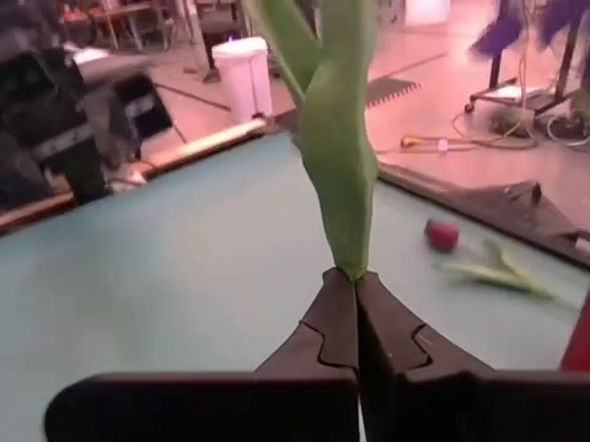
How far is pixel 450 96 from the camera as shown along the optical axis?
319.9 cm

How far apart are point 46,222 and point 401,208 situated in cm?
58.0

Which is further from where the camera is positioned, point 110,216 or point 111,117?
point 110,216

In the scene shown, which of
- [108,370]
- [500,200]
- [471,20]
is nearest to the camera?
[108,370]

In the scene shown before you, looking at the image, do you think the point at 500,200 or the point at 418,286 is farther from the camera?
the point at 500,200

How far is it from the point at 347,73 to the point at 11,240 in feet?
2.330

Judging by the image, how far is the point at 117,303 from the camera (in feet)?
1.591

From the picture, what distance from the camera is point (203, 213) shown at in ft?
2.090

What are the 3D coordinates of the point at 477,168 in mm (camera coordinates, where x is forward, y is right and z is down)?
(2222, 1052, -301)

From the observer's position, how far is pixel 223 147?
83.9cm

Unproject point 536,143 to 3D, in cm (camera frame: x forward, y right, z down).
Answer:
(239.9, 151.9, -49.1)

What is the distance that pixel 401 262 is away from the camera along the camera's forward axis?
18.73 inches

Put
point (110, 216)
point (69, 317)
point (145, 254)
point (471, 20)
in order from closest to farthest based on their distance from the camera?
point (69, 317), point (145, 254), point (110, 216), point (471, 20)

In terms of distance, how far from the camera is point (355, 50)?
10.0 cm

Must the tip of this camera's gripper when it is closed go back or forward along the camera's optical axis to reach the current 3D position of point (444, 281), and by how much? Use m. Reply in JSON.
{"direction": "forward", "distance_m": 0.329}

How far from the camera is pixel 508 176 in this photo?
212.1 cm

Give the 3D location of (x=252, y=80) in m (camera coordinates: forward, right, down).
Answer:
(3.085, -0.323, -1.090)

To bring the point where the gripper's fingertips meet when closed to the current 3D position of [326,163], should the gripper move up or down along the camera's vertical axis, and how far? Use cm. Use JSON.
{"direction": "up", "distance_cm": 3.4}

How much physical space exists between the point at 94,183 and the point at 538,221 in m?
0.968

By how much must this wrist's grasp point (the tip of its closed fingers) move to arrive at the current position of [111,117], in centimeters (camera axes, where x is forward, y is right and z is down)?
(24.5, -17.6, -11.0)

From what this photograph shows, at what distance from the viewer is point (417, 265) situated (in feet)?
1.527

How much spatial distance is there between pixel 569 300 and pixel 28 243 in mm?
732

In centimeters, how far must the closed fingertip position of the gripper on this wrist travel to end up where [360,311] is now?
2.7

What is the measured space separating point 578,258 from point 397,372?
1.543 feet

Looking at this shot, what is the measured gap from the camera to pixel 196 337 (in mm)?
423

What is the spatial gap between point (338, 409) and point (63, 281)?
1.939 feet

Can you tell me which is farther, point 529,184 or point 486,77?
point 486,77
